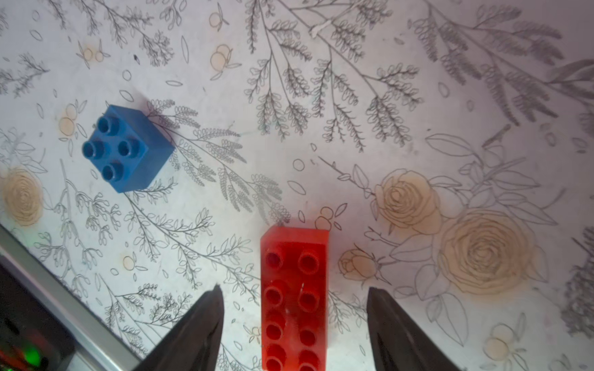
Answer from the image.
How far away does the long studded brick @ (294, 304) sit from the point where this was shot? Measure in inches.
4.2 in
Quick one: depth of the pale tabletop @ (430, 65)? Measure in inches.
4.0 in
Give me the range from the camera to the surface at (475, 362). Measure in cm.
11.4 cm
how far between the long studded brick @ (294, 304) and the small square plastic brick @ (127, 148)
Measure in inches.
4.4 in
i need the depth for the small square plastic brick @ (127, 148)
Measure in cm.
11.6 cm
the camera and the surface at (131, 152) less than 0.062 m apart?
no
